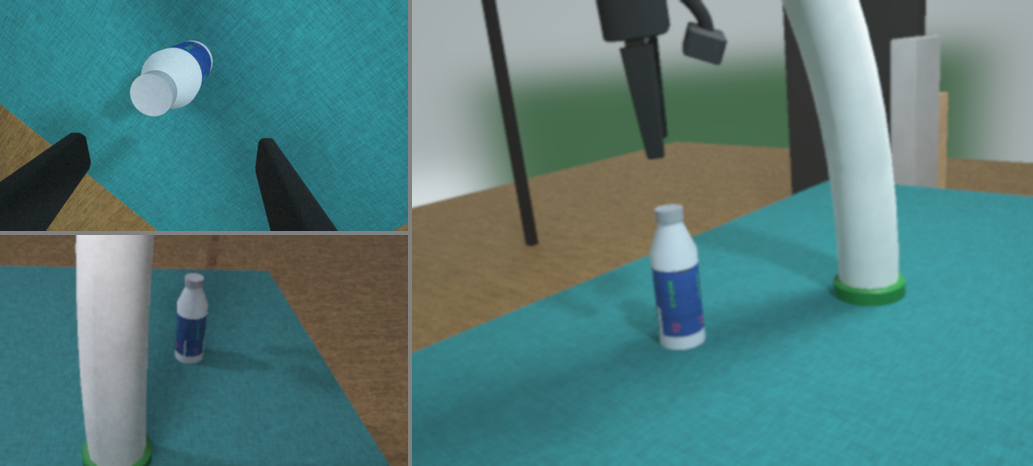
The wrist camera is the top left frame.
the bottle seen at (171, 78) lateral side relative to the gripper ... Left.
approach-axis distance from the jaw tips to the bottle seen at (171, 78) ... 3.4 in.
